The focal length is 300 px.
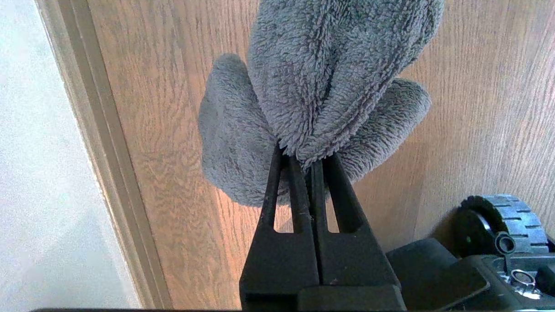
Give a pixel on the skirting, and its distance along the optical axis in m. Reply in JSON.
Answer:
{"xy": [99, 139], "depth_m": 0.417}

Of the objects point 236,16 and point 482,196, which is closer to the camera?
point 236,16

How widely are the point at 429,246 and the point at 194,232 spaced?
0.413 m

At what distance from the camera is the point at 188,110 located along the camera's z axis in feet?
1.519

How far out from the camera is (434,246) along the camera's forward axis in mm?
482

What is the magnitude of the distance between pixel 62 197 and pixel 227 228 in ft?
0.887

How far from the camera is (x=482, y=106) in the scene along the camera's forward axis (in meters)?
0.464

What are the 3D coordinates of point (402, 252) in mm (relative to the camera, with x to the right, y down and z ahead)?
(210, 162, 499)

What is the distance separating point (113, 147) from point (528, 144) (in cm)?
66.3

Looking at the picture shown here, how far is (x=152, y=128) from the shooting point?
0.474m

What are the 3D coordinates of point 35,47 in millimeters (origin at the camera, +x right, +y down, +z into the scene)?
(-268, -120, 329)

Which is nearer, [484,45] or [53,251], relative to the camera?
[53,251]

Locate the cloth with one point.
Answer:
(322, 79)

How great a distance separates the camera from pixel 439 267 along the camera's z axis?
41.4 centimetres

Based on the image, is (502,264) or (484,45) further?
(484,45)

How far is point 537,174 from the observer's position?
0.512 m

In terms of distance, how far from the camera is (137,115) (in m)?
0.464

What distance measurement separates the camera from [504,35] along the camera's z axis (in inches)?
16.58

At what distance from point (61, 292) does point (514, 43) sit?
2.277 ft
